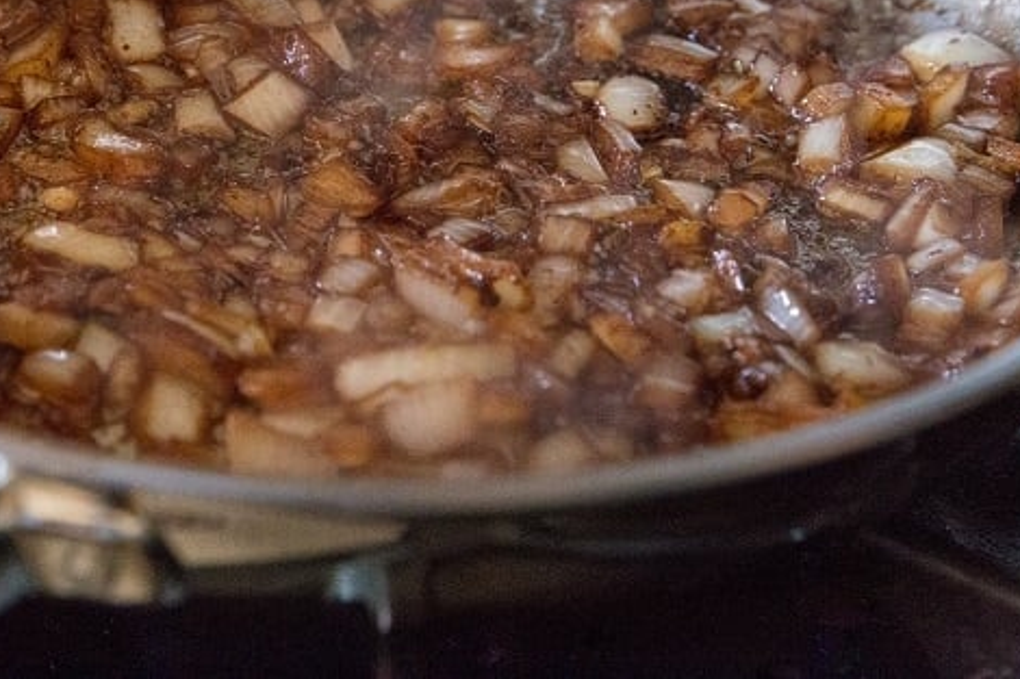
Based on the photo, the length of the diced onion piece at (422, 367) is estimated at 0.027 metres.
Judging by eye, the diced onion piece at (422, 367) is 0.348 metres from the camera.
